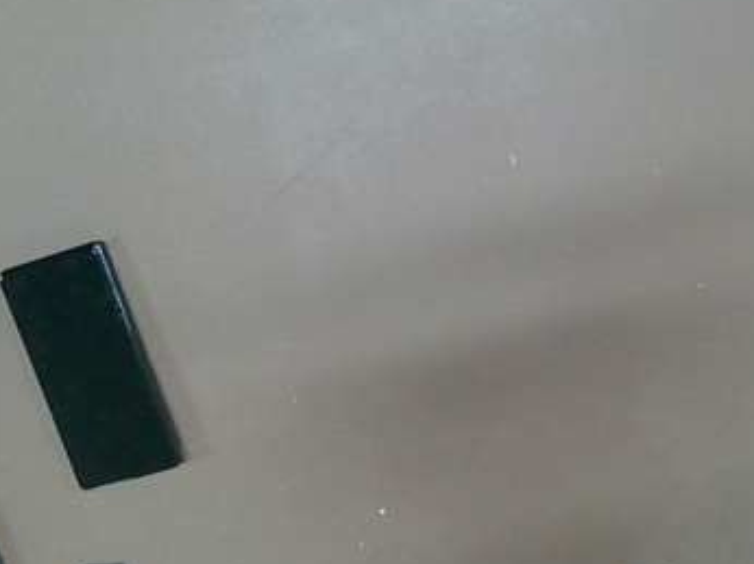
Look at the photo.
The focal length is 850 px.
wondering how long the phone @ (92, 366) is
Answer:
15.9cm, roughly.
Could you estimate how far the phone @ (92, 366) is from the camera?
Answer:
Roughly 55.4cm from the viewpoint.
